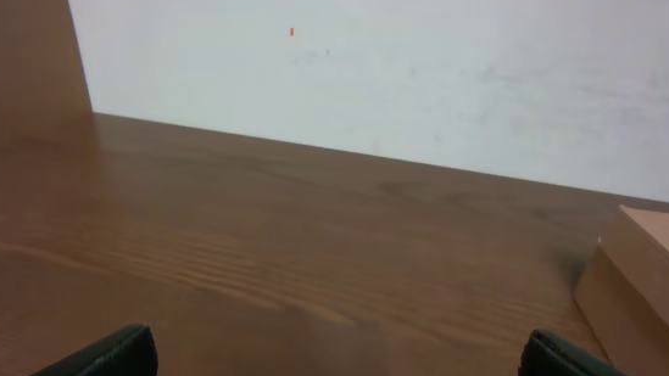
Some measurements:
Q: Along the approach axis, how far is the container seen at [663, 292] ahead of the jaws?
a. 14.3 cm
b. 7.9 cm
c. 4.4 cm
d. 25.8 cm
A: a.
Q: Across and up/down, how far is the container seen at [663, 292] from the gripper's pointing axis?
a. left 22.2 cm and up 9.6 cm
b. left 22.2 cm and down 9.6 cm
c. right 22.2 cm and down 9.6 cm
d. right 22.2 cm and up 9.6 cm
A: c.
